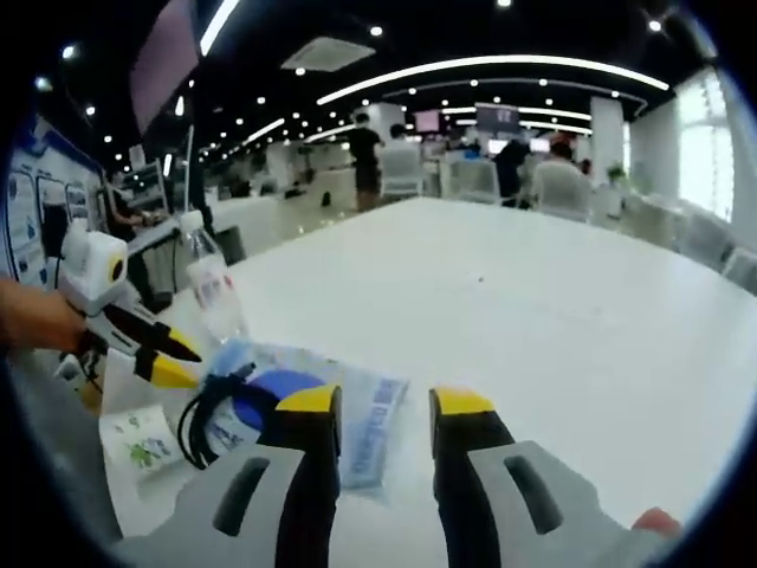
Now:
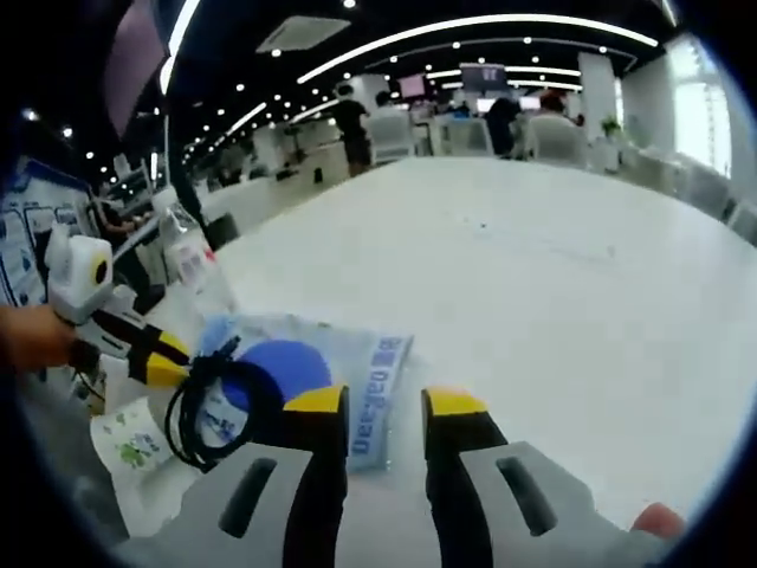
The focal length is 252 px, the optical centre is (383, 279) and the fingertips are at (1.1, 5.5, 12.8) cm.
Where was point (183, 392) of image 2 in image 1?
[196, 405]
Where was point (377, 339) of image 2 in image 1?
[379, 379]
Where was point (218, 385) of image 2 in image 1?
[229, 402]
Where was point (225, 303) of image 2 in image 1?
[236, 325]
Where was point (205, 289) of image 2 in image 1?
[218, 309]
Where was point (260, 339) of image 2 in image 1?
[272, 366]
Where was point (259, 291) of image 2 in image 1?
[269, 318]
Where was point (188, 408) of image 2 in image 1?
[198, 418]
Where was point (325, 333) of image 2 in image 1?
[332, 368]
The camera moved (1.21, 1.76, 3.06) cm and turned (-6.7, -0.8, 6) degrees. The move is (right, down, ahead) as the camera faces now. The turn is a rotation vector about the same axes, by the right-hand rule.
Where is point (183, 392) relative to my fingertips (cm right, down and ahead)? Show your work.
Same point in image 1: (196, 405)
Lens distortion: too large to triangulate
Estimated depth ≈ 15.6 cm
Right of the camera ≈ -18.1 cm
Down from the camera ≈ 10.2 cm
From the fingertips = (right, down, depth) − fingertips = (-18.1, 10.2, 15.6) − (1.1, 5.5, 12.8) = (-19.2, 4.7, 2.8) cm
Between the fingers? no
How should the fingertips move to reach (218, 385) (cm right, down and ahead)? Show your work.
Same point in image 1: (229, 402)
Lens distortion: too large to triangulate
Estimated depth ≈ 17.3 cm
Right of the camera ≈ -14.7 cm
Down from the camera ≈ 9.4 cm
From the fingertips = (right, down, depth) − fingertips = (-14.7, 9.4, 17.3) − (1.1, 5.5, 12.8) = (-15.8, 3.9, 4.5) cm
Between the fingers? no
